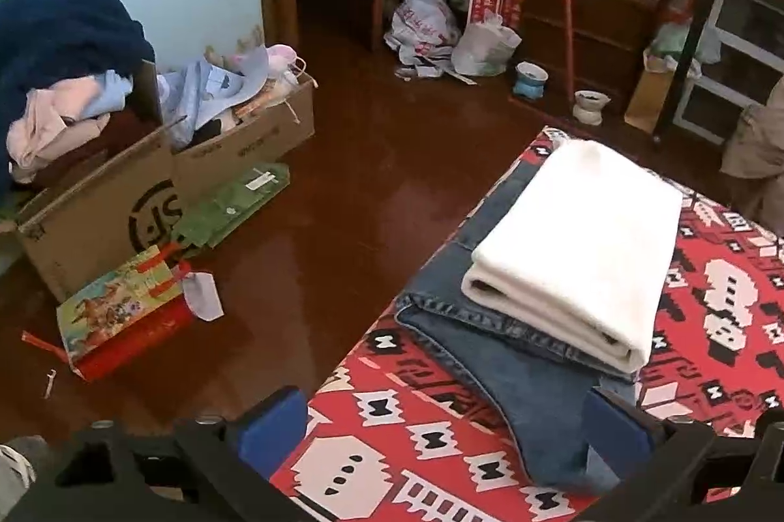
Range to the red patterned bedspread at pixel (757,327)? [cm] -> 41.9 cm.
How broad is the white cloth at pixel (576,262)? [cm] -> 13.7 cm.
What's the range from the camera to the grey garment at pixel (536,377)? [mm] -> 340 mm.
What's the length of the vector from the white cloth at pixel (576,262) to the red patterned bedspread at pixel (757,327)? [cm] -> 23.5 cm.
